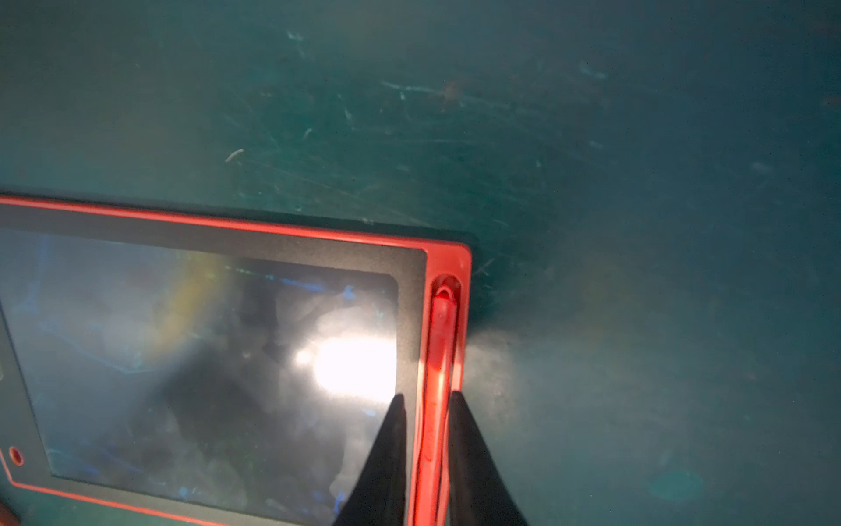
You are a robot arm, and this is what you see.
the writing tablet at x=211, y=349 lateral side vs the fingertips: left
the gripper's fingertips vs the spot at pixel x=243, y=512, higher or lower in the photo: higher
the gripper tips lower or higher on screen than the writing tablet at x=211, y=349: lower
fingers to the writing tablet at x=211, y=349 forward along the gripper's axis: 3.1 cm
